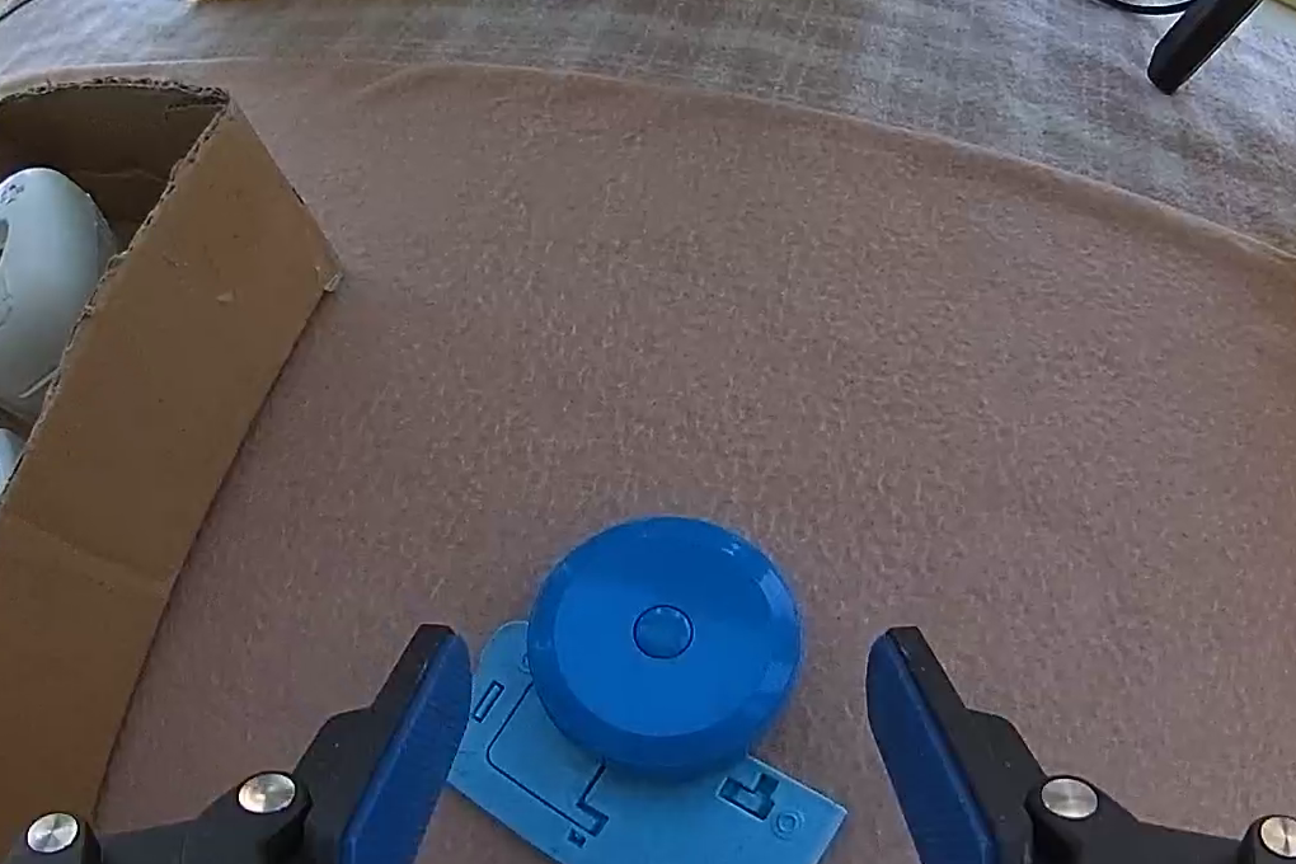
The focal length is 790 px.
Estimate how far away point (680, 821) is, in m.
0.131
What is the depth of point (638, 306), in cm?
18.7
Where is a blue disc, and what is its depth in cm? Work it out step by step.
Position in the image: (665, 634)
Opposite edges: (545, 581), (781, 708)
Size in pixels = √((781 − 545)² + (708 − 581)²) = 268 px
Actual size ≈ 4.9 cm
Depth = focal length × actual size / size in pixels = 790 × 4.9 / 268 = 14.4 cm
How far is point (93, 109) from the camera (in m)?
0.172
